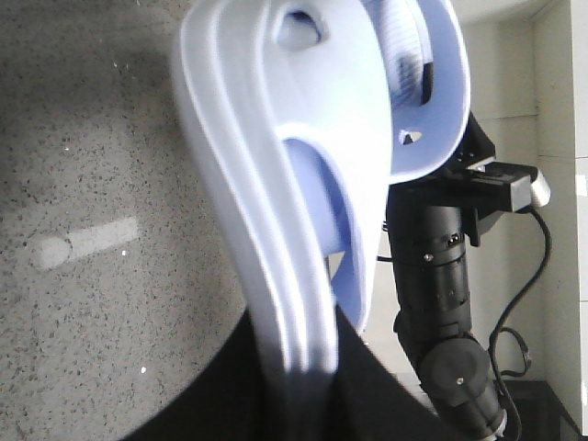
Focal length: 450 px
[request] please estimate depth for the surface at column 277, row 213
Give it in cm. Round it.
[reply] 8 centimeters
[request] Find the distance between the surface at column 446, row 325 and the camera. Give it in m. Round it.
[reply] 0.36 meters
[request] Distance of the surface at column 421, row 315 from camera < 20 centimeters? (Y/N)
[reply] N
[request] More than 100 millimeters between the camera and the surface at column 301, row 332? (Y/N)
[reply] N
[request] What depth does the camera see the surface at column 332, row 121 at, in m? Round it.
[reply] 0.13 meters
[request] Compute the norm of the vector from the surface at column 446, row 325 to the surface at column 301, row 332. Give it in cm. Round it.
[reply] 31 centimeters
